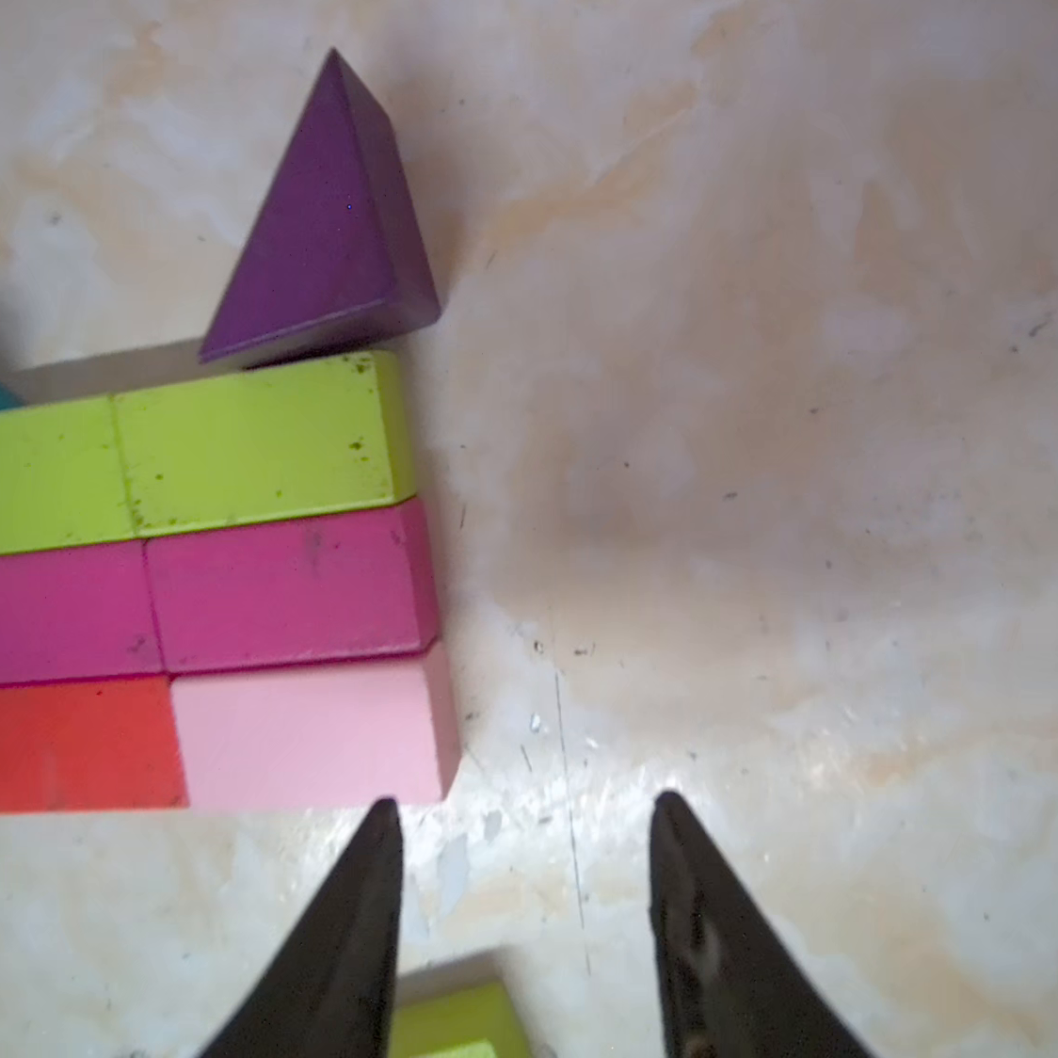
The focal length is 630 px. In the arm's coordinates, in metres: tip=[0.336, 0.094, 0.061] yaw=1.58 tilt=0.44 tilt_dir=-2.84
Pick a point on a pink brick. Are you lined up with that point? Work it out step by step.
Pink brick: at (304, 736)
Going straight down, the gripper lands at: (547, 710)
Error right in the image ~ -0.053 m
Error up in the image ~ -0.004 m
Image right, in the arm's axes = (cos(yaw), sin(yaw)) = (cos(1.58), sin(1.58)) = (-0.009, 1.000)
Image up, in the arm's axes = (-sin(yaw), cos(yaw)) = (-1.000, -0.009)
Move = error right * image right + error up * image up = -0.053 * (-0.009, 1.000) + (-0.004) * (-1.000, -0.009) = (0.004, -0.053) m
Goal = tip + move = (0.336, 0.094) + (0.004, -0.053) = (0.340, 0.041) m
Length of the move = sqrt(0.004**2 + (-0.053)**2) = 0.053 m
Lined up (within 0.02 m)? 0.053 >= 0.02, so no
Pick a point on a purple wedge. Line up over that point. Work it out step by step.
Purple wedge: at (329, 222)
Going straight down, the gripper lands at: (547, 710)
Error right in the image ~ -0.037 m
Error up in the image ~ 0.092 m
Image right, in the arm's axes = (cos(yaw), sin(yaw)) = (cos(1.58), sin(1.58)) = (-0.009, 1.000)
Image up, in the arm's axes = (-sin(yaw), cos(yaw)) = (-1.000, -0.009)
Move = error right * image right + error up * image up = -0.037 * (-0.009, 1.000) + 0.092 * (-1.000, -0.009) = (-0.092, -0.038) m
Goal = tip + move = (0.336, 0.094) + (-0.092, -0.038) = (0.244, 0.056) m
Length of the move = sqrt((-0.092)**2 + (-0.038)**2) = 0.100 m
Already lined up (within 0.02 m)? 0.100 >= 0.02, so no
